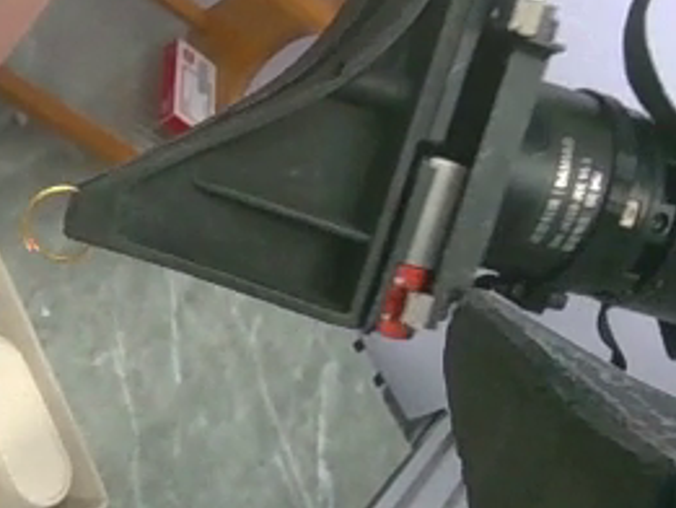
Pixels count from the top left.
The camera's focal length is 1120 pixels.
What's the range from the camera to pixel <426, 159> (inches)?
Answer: It's 11.5 in away.
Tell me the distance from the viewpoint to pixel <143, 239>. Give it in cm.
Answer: About 29.2 cm from the camera.
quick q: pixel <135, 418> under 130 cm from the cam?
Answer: Yes.
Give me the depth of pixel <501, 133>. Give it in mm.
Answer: 291 mm, roughly.
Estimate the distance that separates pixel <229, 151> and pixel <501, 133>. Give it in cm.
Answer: My estimate is 6.9 cm.
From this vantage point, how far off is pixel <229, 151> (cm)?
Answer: Estimated at 29.3 cm.
